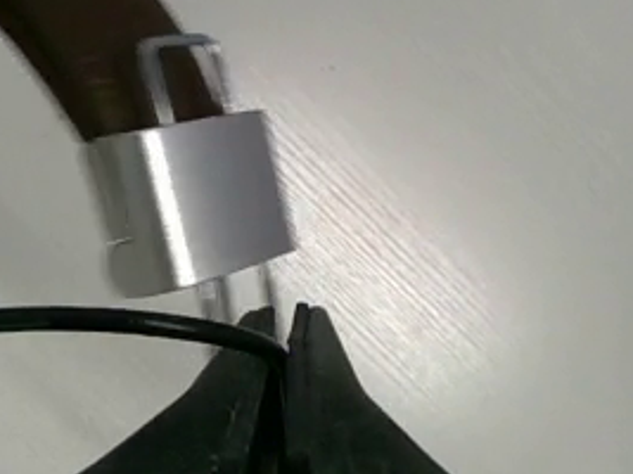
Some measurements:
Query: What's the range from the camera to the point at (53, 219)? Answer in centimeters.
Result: about 40.9 cm
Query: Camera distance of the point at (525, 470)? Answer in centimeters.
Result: about 48.2 cm
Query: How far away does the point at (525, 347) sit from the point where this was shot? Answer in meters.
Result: about 0.485 m
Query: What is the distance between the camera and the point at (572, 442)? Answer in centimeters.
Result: about 49.2 cm
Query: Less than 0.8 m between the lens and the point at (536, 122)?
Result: yes
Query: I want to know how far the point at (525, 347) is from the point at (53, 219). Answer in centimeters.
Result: about 24.4 cm
